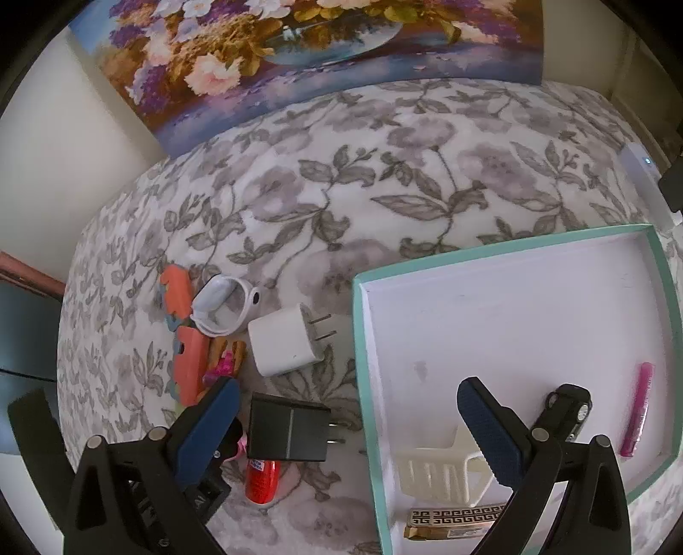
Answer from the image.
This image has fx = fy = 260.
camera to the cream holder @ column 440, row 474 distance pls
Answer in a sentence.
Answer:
From the lens, the cream holder @ column 440, row 474 is about 104 millimeters away.
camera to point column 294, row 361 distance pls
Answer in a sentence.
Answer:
From the lens, point column 294, row 361 is about 163 millimeters away.
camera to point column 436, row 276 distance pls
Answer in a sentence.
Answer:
From the lens, point column 436, row 276 is about 170 millimeters away.
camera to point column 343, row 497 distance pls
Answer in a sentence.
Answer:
From the lens, point column 343, row 497 is about 152 millimeters away.
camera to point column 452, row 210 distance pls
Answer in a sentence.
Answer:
From the lens, point column 452, row 210 is about 184 millimeters away.
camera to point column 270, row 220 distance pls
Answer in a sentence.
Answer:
From the lens, point column 270, row 220 is about 225 millimeters away.
